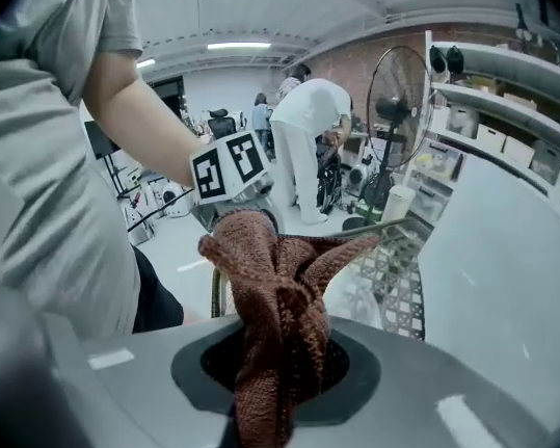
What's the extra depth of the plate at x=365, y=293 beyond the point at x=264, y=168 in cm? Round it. 5 cm behind.
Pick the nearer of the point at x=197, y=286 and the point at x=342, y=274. I'd say the point at x=342, y=274.
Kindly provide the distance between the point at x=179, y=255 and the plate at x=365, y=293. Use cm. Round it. Roughly 149 cm in a straight line.
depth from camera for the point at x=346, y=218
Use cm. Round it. Around 163 cm.
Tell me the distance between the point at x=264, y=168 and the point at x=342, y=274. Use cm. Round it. Estimated: 26 cm.
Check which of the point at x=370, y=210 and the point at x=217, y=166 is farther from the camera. The point at x=370, y=210 is deeper.
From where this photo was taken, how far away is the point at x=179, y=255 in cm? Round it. Roughly 127 cm from the viewpoint.
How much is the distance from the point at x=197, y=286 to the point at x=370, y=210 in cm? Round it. Close to 156 cm.
